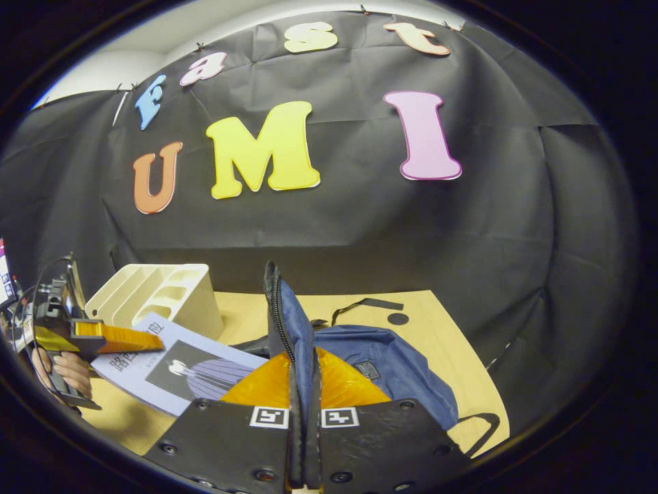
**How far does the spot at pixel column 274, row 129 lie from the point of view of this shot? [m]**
0.551 m

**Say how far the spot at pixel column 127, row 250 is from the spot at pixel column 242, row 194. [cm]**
71.8 cm

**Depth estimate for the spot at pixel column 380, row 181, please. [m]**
0.529 m

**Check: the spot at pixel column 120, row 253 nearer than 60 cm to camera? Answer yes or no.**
No

